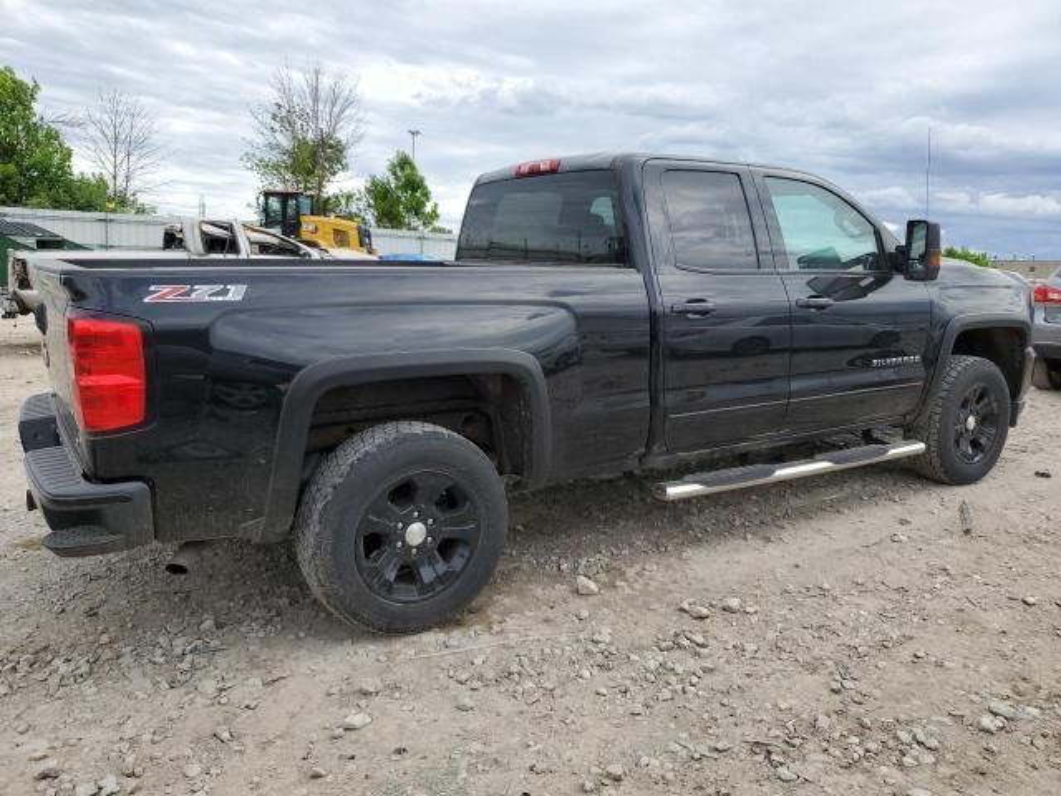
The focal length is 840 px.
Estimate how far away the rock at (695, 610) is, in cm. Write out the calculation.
Edge pixels: (679, 605), (710, 616)
Real size ≈ 13.6 cm
Size in pixels = √((710 - 679)² + (616 - 605)²) = 33 px
Depth = focal length × real size / size in pixels = 840 × 13.6 / 33 = 346.2 cm
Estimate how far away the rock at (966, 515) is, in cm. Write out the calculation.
Edge pixels: (963, 500), (967, 535)
Real size ≈ 19.1 cm
Size in pixels = √((967 - 963)² + (535 - 500)²) = 35 px
Depth = focal length × real size / size in pixels = 840 × 19.1 / 35 = 458.4 cm
